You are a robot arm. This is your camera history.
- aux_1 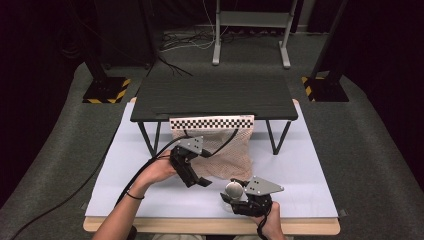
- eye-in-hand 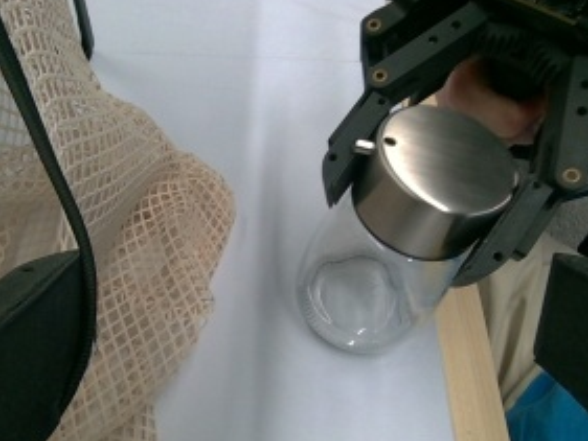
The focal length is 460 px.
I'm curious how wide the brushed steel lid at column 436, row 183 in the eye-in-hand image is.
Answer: 4.5 cm
